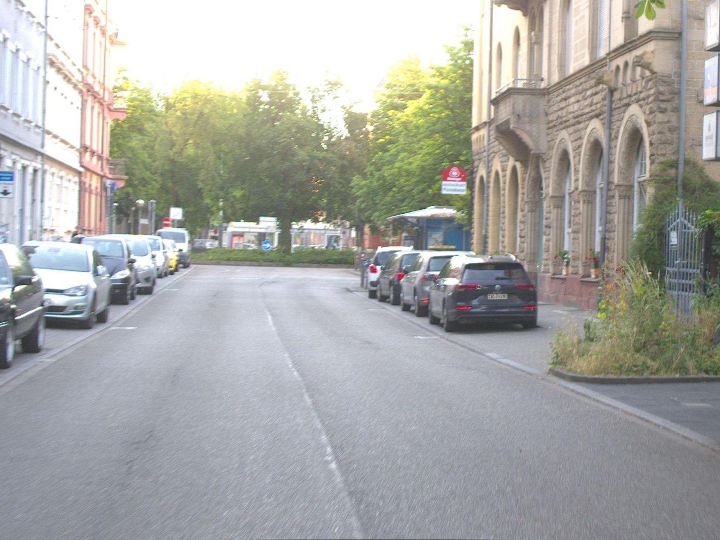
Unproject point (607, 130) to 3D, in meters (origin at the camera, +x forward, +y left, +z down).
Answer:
(33.64, -5.41, -3.04)

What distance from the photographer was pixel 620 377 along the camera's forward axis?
17852 millimetres

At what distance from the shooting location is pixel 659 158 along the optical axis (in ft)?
101

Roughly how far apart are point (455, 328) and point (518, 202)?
16.0 metres

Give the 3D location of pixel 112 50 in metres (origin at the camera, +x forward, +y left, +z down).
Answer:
(76.66, 12.32, -10.85)

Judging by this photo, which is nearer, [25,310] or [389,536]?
[389,536]

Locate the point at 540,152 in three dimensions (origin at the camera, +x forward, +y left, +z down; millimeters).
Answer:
(41333, -4831, -3139)

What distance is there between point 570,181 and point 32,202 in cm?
2015

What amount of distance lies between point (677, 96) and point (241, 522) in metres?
21.7

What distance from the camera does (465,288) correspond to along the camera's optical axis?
93.6 feet

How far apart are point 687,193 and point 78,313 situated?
1123 cm

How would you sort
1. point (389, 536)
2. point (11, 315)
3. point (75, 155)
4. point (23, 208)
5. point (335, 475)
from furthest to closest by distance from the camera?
point (75, 155), point (23, 208), point (11, 315), point (335, 475), point (389, 536)

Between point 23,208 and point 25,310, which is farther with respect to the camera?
point 23,208

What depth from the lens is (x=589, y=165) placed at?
1394 inches

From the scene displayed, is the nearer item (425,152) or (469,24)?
(469,24)

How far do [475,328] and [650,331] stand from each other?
33.4ft

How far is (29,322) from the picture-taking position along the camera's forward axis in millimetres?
17870

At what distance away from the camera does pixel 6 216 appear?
42.3 meters

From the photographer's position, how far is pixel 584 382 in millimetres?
18025

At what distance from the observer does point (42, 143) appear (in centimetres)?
5114

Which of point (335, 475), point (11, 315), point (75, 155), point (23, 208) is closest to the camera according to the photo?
point (335, 475)

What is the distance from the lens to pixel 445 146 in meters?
68.2

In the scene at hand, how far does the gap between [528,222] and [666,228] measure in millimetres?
16239
